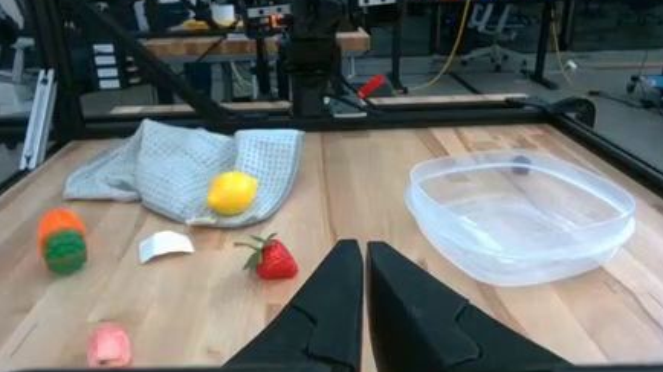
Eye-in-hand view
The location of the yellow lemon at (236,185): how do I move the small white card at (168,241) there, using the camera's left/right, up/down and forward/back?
5.3 cm to the right, then 5.0 cm up, then 4.4 cm forward
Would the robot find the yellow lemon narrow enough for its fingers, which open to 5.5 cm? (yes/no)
yes
